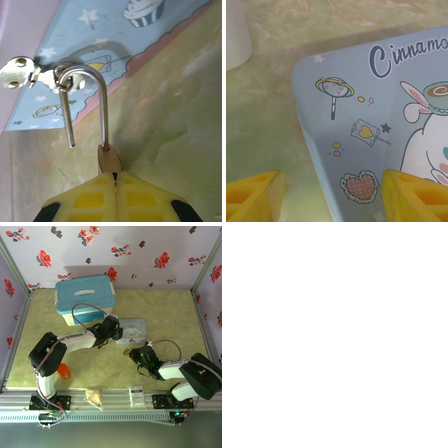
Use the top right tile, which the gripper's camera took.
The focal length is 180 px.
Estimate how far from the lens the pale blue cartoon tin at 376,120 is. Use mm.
103 millimetres.
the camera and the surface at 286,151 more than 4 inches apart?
Yes.
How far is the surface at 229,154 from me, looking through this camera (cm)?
15.0 centimetres.
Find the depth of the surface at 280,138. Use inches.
6.4 inches.
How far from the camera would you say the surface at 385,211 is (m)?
0.090 metres.
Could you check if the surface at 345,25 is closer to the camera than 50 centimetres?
Yes.
